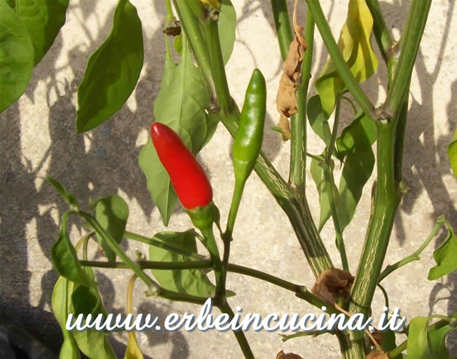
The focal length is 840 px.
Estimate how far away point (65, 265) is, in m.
0.22
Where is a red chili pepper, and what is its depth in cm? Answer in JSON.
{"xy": [181, 168], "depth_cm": 23.6}
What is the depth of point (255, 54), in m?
0.41
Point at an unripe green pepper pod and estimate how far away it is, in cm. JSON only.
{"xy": [247, 141], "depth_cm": 22.9}
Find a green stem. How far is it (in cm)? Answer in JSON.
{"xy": [301, 113], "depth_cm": 29.4}
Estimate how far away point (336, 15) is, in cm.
37.9
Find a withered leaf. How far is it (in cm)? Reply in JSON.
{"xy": [333, 284], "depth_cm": 29.7}
